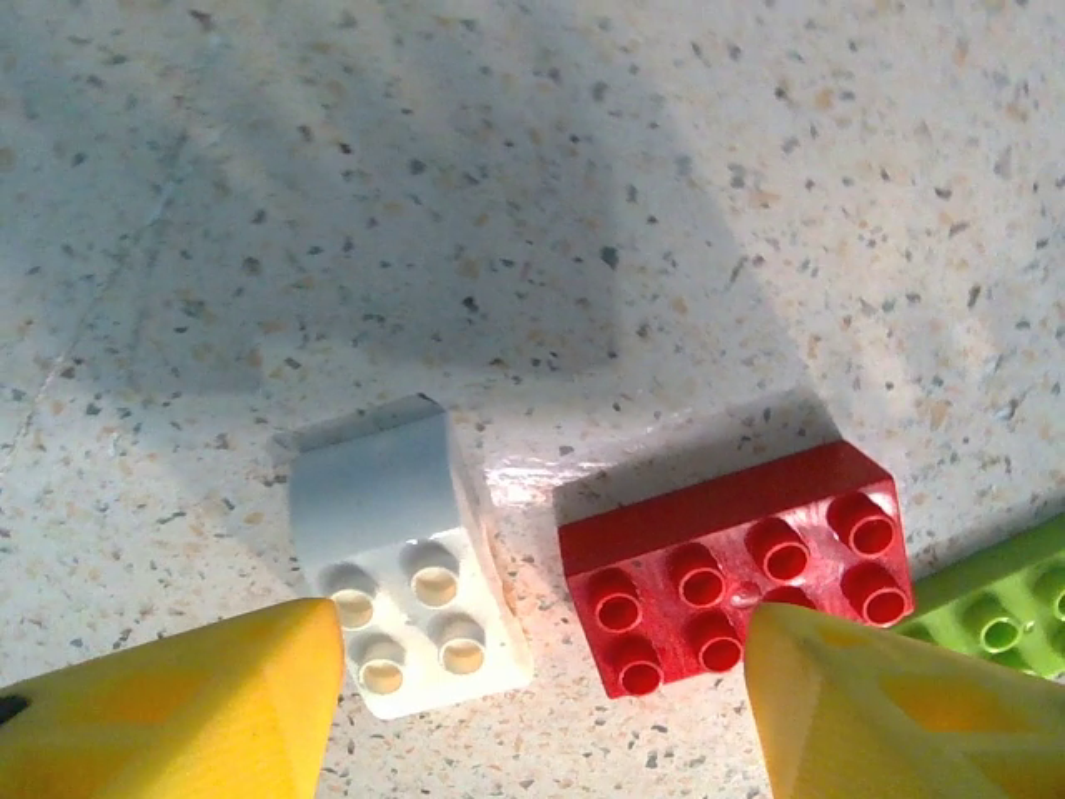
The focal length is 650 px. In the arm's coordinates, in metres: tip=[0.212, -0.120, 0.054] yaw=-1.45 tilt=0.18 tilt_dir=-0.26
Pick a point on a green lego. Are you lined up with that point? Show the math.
Green lego: pixel (999, 616)
Going straight down, the gripper lands at: (527, 496)
Error right in the picture ≈ 0.098 m
Error up in the picture ≈ -0.023 m
Picture right, in the arm's axes = (cos(yaw), sin(yaw)) = (cos(-1.45), sin(-1.45)) = (0.121, -0.993)
Picture up, in the arm's axes = (-sin(yaw), cos(yaw)) = (0.993, 0.121)
Move = error right × picture right + error up × picture up = 0.098 × (0.121, -0.993) + (-0.023) × (0.993, 0.121) = (-0.011, -0.100) m
New position = tip + move = (0.212, -0.120) + (-0.011, -0.100) = (0.201, -0.220) m
Length of the move = √((-0.011)² + (-0.100)²) = 0.101 m
Lined up (within 0.02 m)? 0.101 ≥ 0.02, so no
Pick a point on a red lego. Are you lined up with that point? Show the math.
Red lego: pixel (733, 566)
Going straight down, the gripper lands at: (527, 496)
Error right in the picture ≈ 0.038 m
Error up in the picture ≈ -0.007 m
Picture right, in the arm's axes = (cos(yaw), sin(yaw)) = (cos(-1.45), sin(-1.45)) = (0.121, -0.993)
Picture up, in the arm's axes = (-sin(yaw), cos(yaw)) = (0.993, 0.121)
Move = error right × picture right + error up × picture up = 0.038 × (0.121, -0.993) + (-0.007) × (0.993, 0.121) = (-0.002, -0.039) m
New position = tip + move = (0.212, -0.120) + (-0.002, -0.039) = (0.210, -0.159) m
Length of the move = √((-0.002)² + (-0.039)²) = 0.039 m
Lined up (within 0.02 m)? 0.039 ≥ 0.02, so no
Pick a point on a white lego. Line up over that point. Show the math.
White lego: pixel (408, 583)
Going straight down, the gripper lands at: (527, 496)
Error right in the picture ≈ -0.023 m
Error up in the picture ≈ -0.006 m
Picture right, in the arm's axes = (cos(yaw), sin(yaw)) = (cos(-1.45), sin(-1.45)) = (0.121, -0.993)
Picture up, in the arm's axes = (-sin(yaw), cos(yaw)) = (0.993, 0.121)
Move = error right × picture right + error up × picture up = -0.023 × (0.121, -0.993) + (-0.006) × (0.993, 0.121) = (-0.009, 0.022) m
New position = tip + move = (0.212, -0.120) + (-0.009, 0.022) = (0.203, -0.098) m
Length of the move = √((-0.009)² + 0.022²) = 0.024 m
Lined up before moving (within 0.02 m)? 0.024 ≥ 0.02, so no
